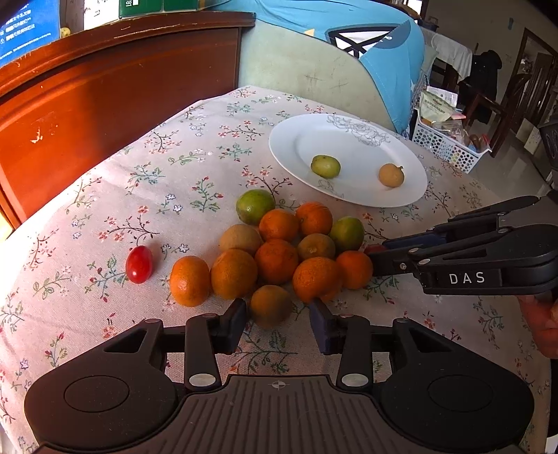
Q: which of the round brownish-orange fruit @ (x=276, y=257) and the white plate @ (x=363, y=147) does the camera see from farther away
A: The white plate.
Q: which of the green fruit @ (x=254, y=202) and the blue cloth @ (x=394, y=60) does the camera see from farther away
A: The blue cloth.
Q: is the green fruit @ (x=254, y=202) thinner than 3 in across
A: Yes.
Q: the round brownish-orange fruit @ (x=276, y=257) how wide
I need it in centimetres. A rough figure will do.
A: 3 cm.
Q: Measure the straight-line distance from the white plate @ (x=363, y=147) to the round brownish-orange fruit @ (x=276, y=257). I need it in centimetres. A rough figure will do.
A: 24 cm.
